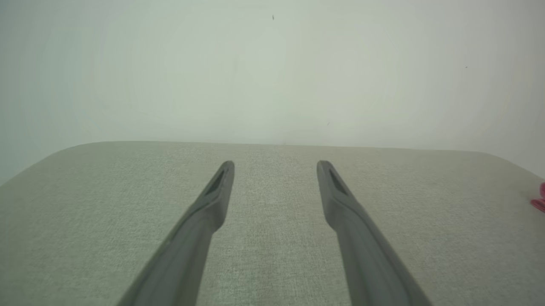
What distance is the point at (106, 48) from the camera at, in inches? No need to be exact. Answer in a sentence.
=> The point at (106, 48) sits about 18 in away.
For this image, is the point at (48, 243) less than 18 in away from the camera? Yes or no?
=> yes
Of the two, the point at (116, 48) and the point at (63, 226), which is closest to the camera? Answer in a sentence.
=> The point at (63, 226) is in front.
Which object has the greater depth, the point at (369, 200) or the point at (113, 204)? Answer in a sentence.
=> The more distant is the point at (369, 200).
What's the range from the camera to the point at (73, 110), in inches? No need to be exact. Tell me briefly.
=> About 20 in from the camera.
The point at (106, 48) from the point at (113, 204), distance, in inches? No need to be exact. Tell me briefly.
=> Around 17 in, point to point.
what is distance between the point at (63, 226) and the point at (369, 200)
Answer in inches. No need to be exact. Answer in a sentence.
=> That's roughly 15 in.
